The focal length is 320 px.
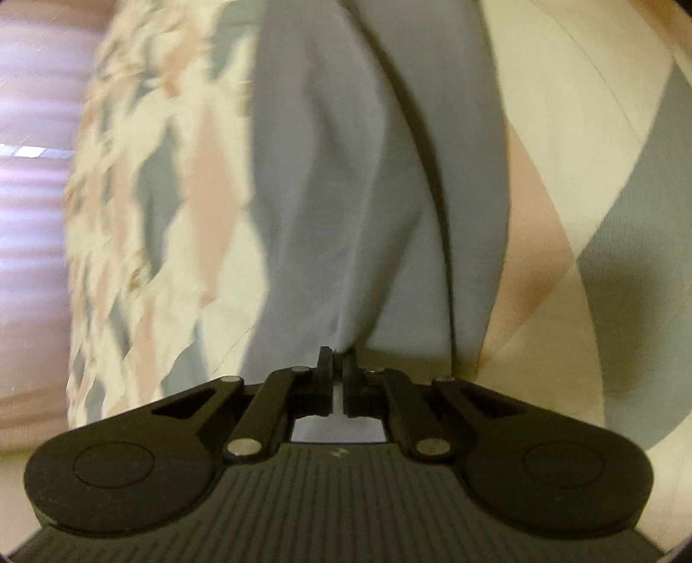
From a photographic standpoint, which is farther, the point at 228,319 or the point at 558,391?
the point at 228,319

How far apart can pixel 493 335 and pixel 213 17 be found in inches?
17.01

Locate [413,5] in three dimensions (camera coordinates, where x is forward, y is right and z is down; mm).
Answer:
(129, 41, -150)

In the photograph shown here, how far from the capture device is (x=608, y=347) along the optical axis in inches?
4.02

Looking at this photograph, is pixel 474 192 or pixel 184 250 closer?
pixel 474 192

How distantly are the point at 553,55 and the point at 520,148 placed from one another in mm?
53

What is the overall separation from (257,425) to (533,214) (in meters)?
0.130

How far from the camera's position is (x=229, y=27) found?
0.242 meters

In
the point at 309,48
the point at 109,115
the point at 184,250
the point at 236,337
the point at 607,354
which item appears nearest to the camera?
the point at 607,354

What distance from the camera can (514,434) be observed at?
61mm

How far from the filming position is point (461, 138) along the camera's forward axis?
131mm

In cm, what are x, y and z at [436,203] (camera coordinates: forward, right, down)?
(14.2, 4.4, -3.3)

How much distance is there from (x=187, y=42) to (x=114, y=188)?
255mm

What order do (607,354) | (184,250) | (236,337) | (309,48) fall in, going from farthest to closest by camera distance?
1. (184,250)
2. (236,337)
3. (309,48)
4. (607,354)

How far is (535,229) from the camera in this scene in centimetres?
12.0

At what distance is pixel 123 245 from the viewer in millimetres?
405

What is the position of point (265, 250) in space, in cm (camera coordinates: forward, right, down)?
(22.8, -5.3, -1.9)

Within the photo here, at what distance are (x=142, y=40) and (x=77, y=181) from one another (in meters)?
0.435

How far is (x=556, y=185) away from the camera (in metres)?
0.111

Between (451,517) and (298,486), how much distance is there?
0.029 meters

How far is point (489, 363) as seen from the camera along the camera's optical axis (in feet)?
0.449

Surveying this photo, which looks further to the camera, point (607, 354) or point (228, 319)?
point (228, 319)

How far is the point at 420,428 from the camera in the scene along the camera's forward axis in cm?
6.9
